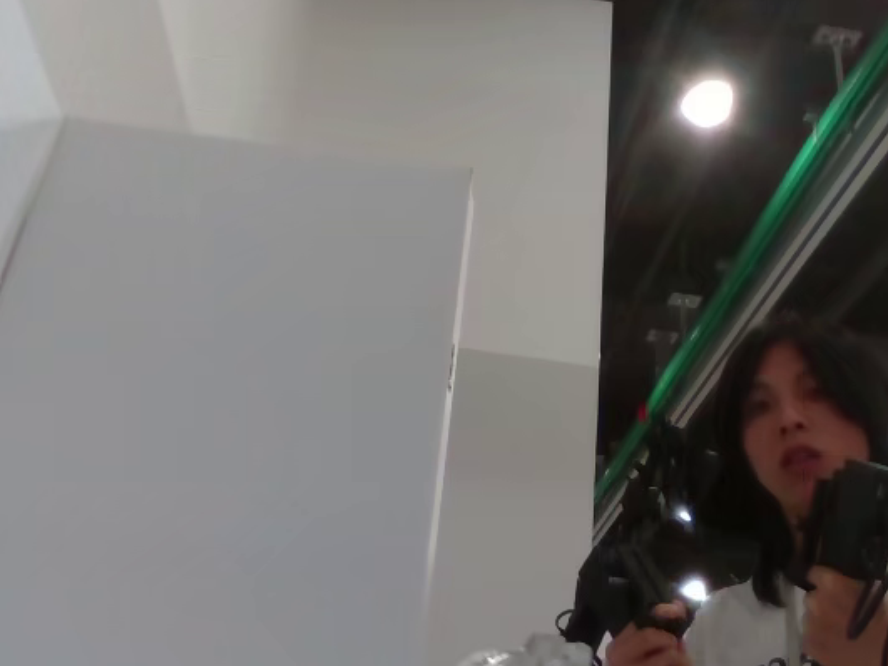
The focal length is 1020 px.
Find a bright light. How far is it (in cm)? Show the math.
Position in the image: (708, 101)
Edge pixels: (681, 104), (731, 104)
Span in the image = 731 − 681 = 50 px
Physical span ≈ 18.1 cm
Depth = focal length × physical span ÷ span in the image = 1020 × 18.1 ÷ 50 = 369.2 cm
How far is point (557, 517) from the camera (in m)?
1.943
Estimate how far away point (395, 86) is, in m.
2.401
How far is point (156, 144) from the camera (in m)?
0.968
